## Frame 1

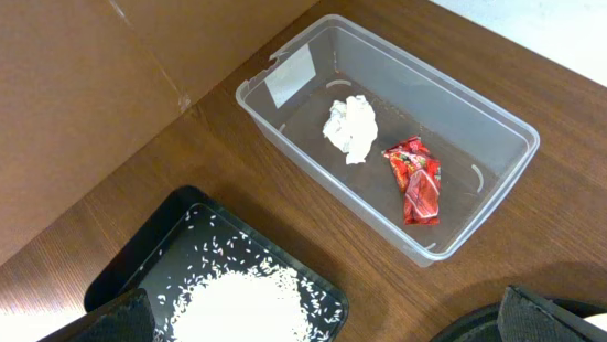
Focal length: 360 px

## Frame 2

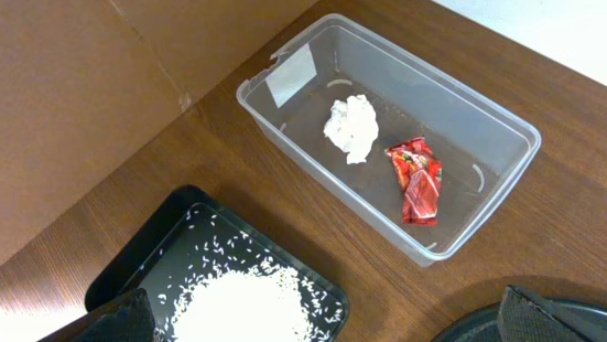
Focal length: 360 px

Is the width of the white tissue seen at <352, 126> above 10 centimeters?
no
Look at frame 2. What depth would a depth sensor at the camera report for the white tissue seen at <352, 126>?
48.3 centimeters
